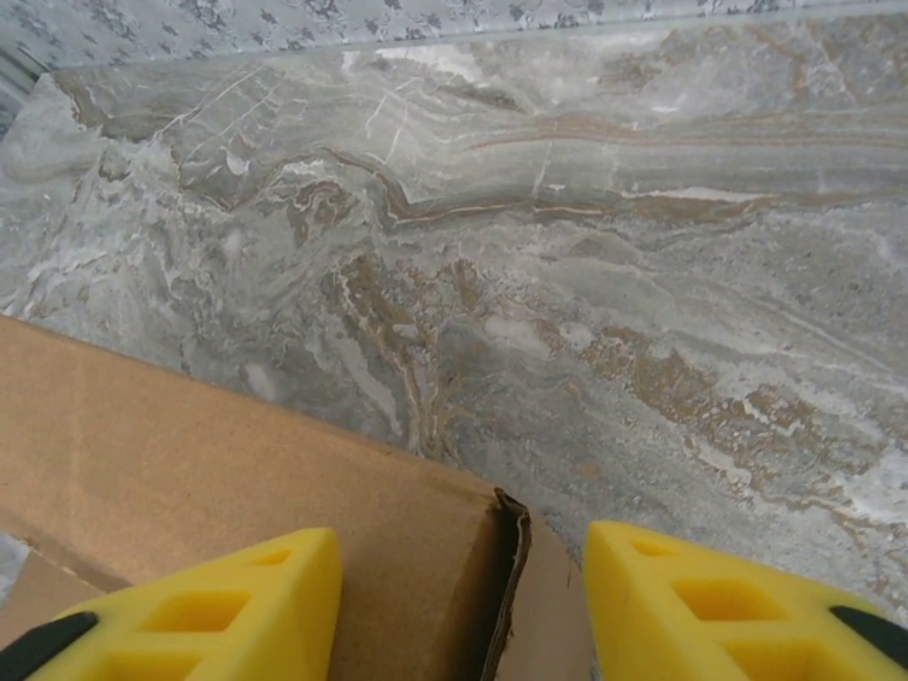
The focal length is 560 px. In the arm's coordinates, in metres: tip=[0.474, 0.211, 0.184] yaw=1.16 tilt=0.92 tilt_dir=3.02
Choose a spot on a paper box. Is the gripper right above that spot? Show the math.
Paper box: pixel (284, 483)
Going straight down, the gripper lands at: (462, 550)
Error right in the picture ≈ -0.036 m
Error up in the picture ≈ 0.014 m
Picture right, in the arm's axes = (cos(yaw), sin(yaw)) = (cos(1.16), sin(1.16)) = (0.399, 0.917)
Picture up, in the arm's axes = (-sin(yaw), cos(yaw)) = (-0.917, 0.399)
Move = error right * picture right + error up * picture up = -0.036 * (0.399, 0.917) + 0.014 * (-0.917, 0.399) = (-0.027, -0.027) m
Target = tip + move = (0.474, 0.211) + (-0.027, -0.027) = (0.447, 0.184) m
Length of the move = sqrt((-0.027)^2 + (-0.027)^2) = 0.038 m
Lined up (within 0.02 m)? 0.038 >= 0.02, so no
